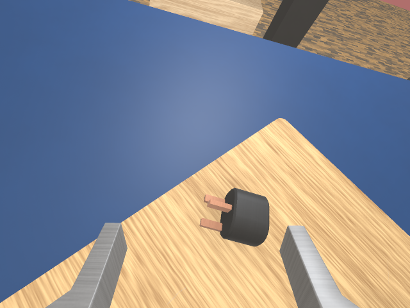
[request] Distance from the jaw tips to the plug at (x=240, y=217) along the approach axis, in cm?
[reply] Along the gripper's pointing direction, the plug at (x=240, y=217) lies ahead of the fingertips by 4.9 cm.
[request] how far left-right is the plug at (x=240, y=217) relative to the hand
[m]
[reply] For the fingers to line up with the plug at (x=240, y=217), the hand should shift 0.030 m right.
